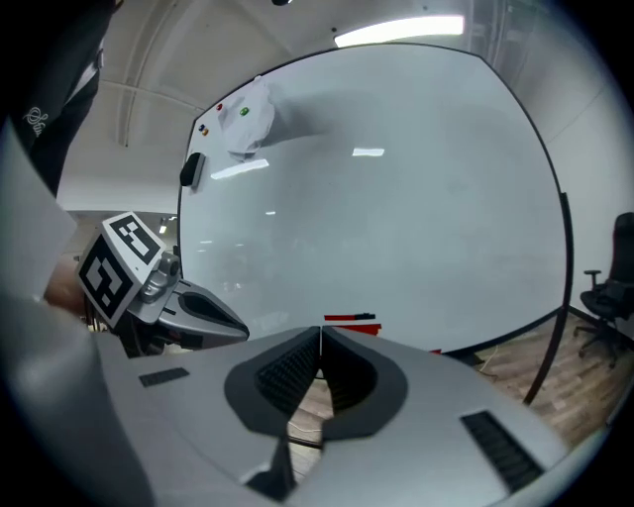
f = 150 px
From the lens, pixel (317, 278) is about 0.275 m away.
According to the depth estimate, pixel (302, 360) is 0.076 m from the camera.
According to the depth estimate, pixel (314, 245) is 0.276 m from the camera.
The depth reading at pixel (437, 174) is 0.213 m.
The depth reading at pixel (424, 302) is 0.223 m.
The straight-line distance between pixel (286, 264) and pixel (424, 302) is 0.265 m.
